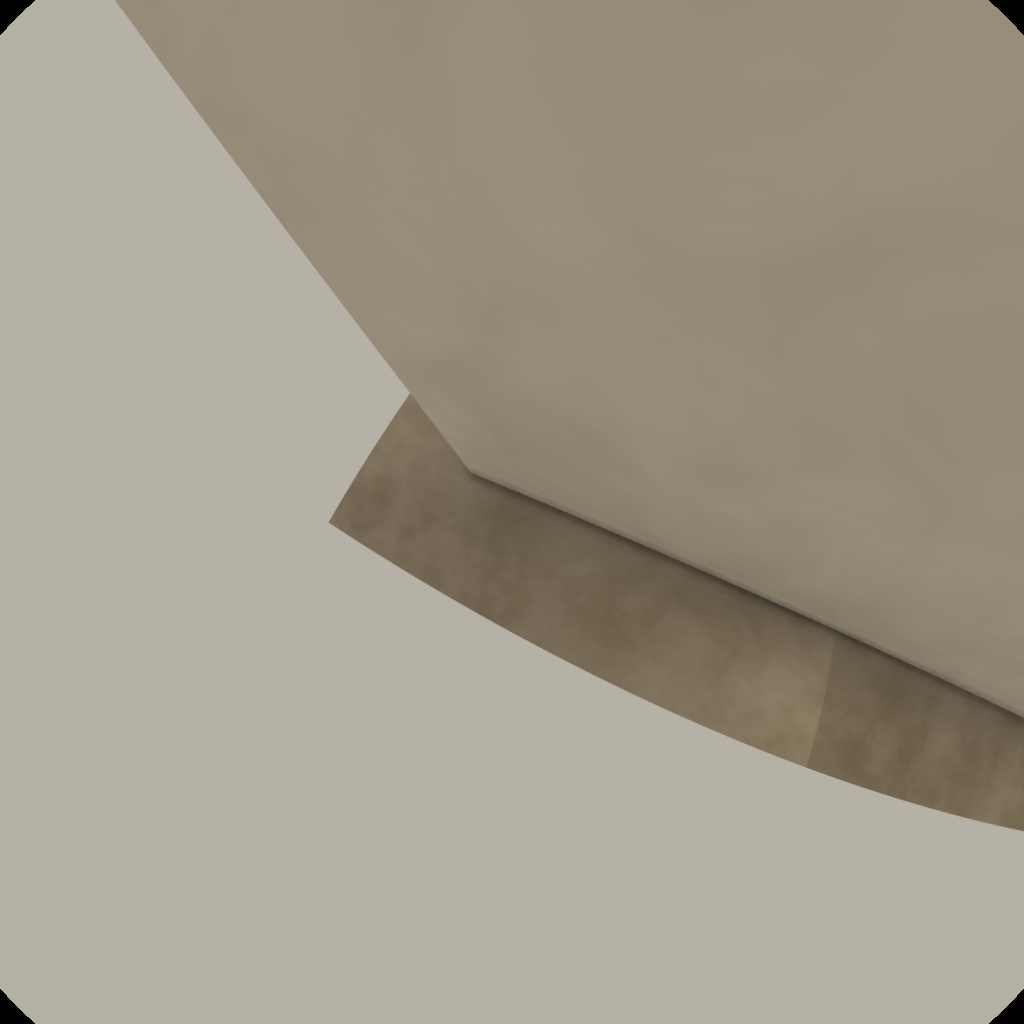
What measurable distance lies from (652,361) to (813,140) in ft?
1.117

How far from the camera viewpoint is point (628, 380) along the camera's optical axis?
54.7 centimetres

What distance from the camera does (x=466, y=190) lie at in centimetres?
35.6

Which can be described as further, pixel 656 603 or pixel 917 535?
pixel 656 603

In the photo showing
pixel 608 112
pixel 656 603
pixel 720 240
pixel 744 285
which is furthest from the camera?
pixel 656 603

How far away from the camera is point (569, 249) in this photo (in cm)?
38.2

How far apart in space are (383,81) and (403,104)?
3.4 cm

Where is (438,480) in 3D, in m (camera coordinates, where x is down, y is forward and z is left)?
(-0.110, 1.456, 0.257)

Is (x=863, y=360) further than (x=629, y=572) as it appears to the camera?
No

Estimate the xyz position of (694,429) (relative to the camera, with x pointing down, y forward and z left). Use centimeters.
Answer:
(-12.0, 56.5, -26.5)

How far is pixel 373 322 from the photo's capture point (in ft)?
2.435

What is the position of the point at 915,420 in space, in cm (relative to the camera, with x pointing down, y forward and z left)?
(-9.6, 29.2, -42.5)

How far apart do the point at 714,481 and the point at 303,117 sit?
80.8cm

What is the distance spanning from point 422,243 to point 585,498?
2.498 ft

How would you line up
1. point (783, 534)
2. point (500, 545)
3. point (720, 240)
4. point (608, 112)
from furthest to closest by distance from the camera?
point (500, 545) → point (783, 534) → point (720, 240) → point (608, 112)

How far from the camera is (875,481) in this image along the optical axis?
0.409 meters

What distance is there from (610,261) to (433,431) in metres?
1.236

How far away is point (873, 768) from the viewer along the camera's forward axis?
0.747m

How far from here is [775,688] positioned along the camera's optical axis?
3.096 ft

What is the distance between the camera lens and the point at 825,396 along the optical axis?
360 mm

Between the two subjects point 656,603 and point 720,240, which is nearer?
point 720,240

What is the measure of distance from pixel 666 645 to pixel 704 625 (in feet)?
0.401

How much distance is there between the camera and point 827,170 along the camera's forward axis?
16.5 cm
